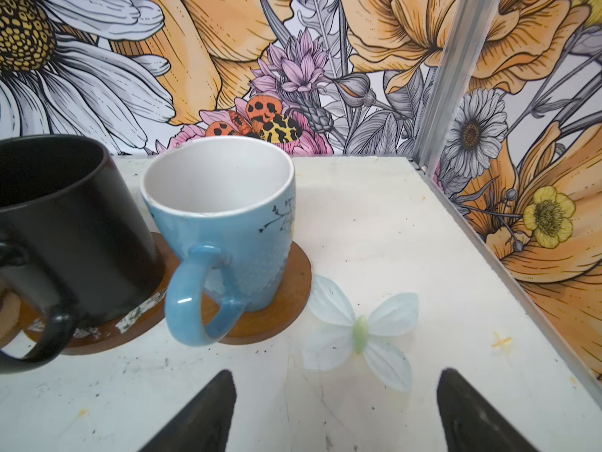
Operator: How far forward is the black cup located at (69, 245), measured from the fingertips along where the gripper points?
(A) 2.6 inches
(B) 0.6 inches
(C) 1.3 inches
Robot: A
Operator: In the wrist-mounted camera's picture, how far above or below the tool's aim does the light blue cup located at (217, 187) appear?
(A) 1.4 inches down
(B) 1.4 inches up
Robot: B
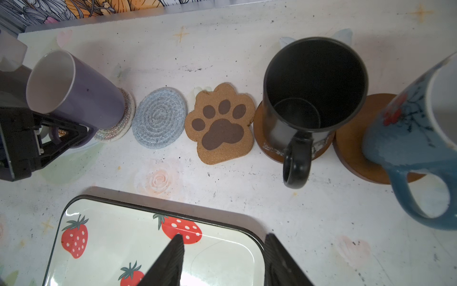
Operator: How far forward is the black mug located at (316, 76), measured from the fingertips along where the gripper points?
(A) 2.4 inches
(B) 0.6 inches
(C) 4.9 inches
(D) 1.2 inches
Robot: C
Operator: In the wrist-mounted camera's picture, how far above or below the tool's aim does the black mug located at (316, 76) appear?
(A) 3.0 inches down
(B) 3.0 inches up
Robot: B
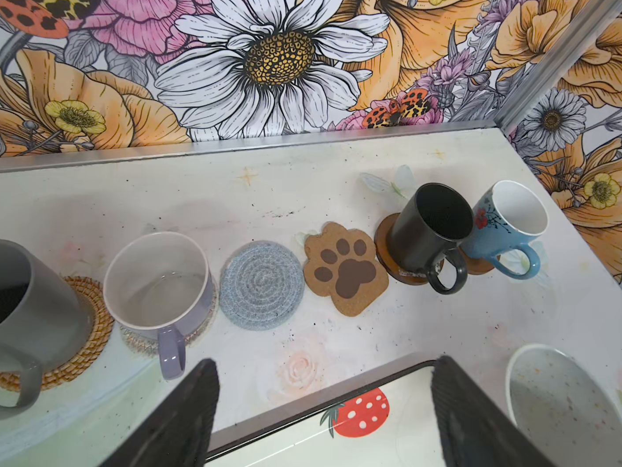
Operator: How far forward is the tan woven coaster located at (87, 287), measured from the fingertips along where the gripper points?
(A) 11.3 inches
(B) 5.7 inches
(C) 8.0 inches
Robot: C
